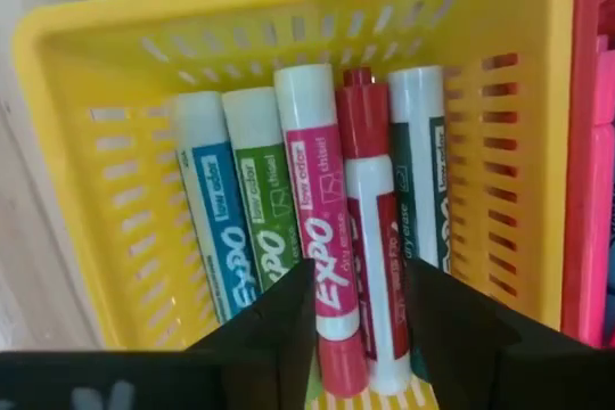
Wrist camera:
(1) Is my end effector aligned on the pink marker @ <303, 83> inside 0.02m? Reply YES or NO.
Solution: NO.
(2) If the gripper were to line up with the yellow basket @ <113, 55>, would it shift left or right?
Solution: left
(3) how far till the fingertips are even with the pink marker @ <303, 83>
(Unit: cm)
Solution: 1.5
